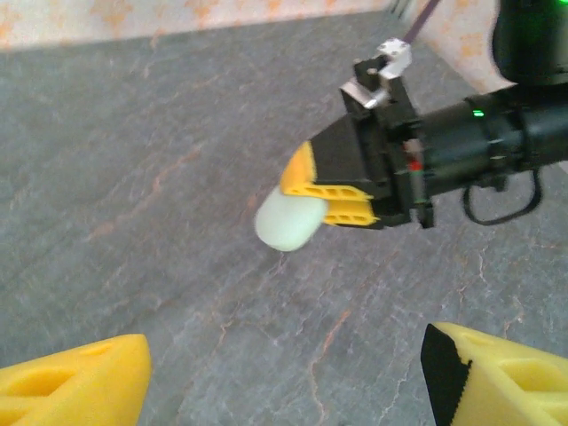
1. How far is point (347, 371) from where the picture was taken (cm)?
~34.6 centimetres
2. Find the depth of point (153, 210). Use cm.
~38.9 centimetres
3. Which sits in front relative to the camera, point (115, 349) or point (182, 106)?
point (115, 349)
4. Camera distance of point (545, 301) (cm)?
~45.1 centimetres
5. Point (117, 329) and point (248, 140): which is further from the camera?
point (248, 140)
